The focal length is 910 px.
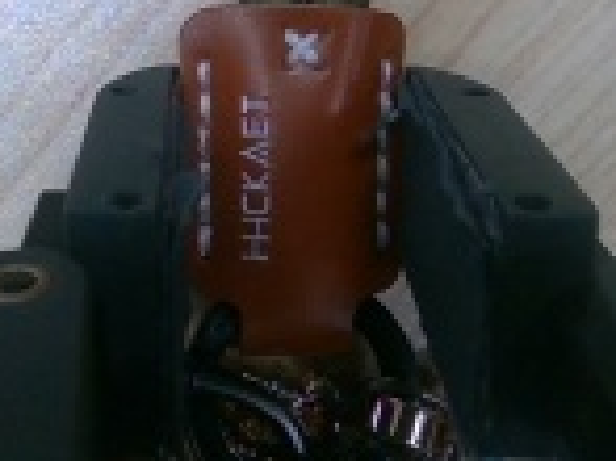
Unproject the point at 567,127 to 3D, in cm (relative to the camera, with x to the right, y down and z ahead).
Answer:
(3.2, -1.3, 11.5)

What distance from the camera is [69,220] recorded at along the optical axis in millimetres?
75

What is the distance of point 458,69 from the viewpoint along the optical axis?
11.3 centimetres

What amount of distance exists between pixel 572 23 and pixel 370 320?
0.047 meters

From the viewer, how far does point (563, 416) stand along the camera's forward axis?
3.19 inches

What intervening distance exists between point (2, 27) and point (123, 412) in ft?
0.174

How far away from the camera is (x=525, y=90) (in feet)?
0.375

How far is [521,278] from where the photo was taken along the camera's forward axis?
77mm

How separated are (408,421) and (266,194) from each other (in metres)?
0.026

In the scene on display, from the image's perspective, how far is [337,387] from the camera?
9.5 centimetres

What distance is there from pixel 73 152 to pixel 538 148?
0.056 metres

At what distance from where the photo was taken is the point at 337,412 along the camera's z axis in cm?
9.4

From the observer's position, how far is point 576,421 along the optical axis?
3.09 inches

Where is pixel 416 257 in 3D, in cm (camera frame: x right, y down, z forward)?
(1.1, 0.3, 9.3)

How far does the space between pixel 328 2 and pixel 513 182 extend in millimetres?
28

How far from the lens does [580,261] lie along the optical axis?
0.255 ft

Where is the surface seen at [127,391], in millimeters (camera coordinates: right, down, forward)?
(-16, 14, 80)
